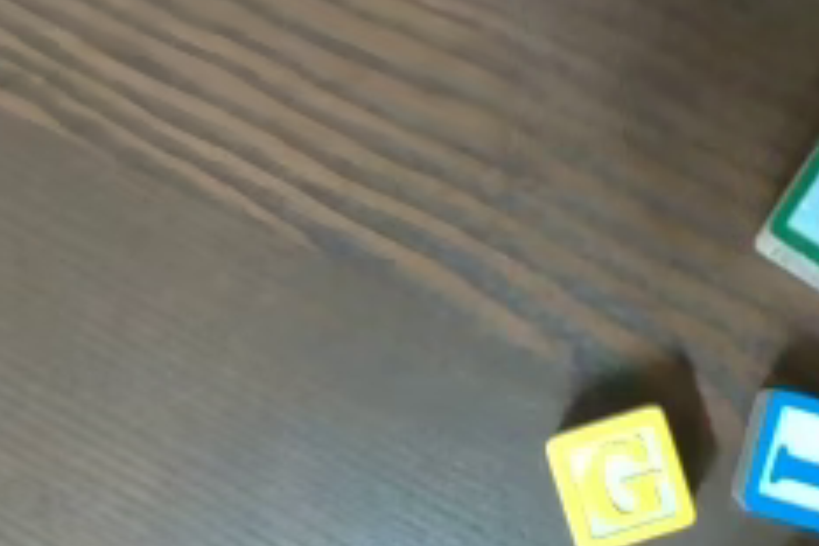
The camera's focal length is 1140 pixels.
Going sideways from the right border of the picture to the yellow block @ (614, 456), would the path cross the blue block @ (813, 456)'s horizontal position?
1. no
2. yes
2. yes
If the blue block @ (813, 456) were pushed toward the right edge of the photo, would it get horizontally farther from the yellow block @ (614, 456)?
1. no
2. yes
2. yes
